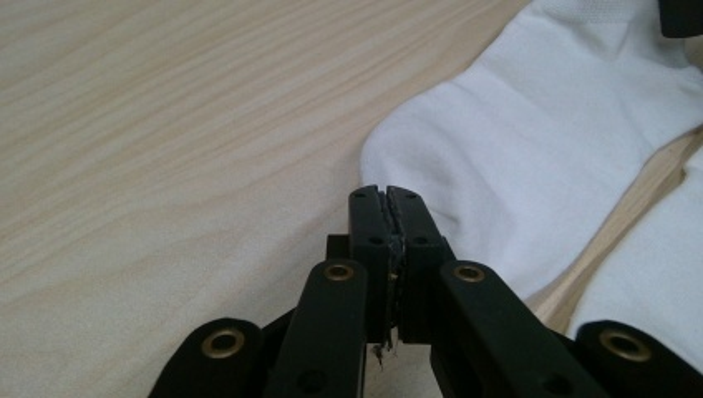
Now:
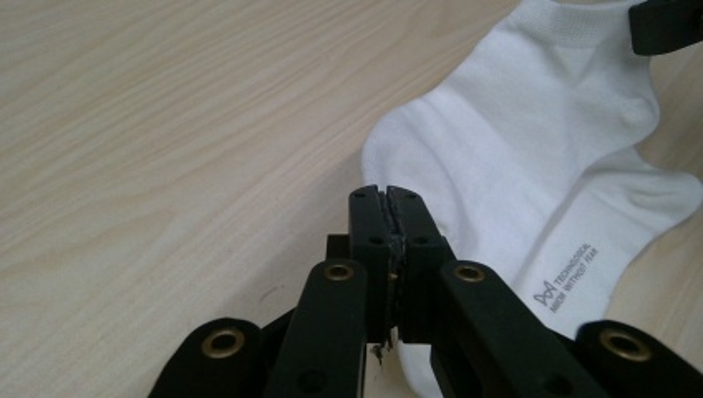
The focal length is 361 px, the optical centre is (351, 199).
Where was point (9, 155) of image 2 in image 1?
[36, 137]
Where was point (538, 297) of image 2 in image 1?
out of view
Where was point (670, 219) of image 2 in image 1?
out of view
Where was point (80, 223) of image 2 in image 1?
[118, 237]
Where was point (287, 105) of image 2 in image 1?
[387, 94]
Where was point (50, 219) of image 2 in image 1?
[81, 230]
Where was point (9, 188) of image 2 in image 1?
[33, 182]
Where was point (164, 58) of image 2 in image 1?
[232, 25]
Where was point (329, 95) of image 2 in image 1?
[439, 84]
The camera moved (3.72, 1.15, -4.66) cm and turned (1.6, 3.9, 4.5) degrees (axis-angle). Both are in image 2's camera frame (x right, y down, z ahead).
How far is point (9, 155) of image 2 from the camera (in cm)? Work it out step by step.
In image 1: (36, 137)
Lens distortion: small
Corrected for the turn = (36, 137) rotated by (-1.6, -3.9, -4.5) degrees = (-13, 171)
Disparity in x = -13 − 9 = -22 px
Pixels from centre = -13 − 351 = -364 px
Depth = (focal length × move right − pixels from centre × move ahead) / disparity = (361 × 3.72 − (-364) × (-4.66)) / (-22) = (1342.92 − 1696.24) / (-22) = -353.32 / (-22) = 16.1 cm
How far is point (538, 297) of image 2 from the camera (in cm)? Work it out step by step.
In image 1: out of view, so can't triangulate
Estimated depth ≈ 15.8 cm
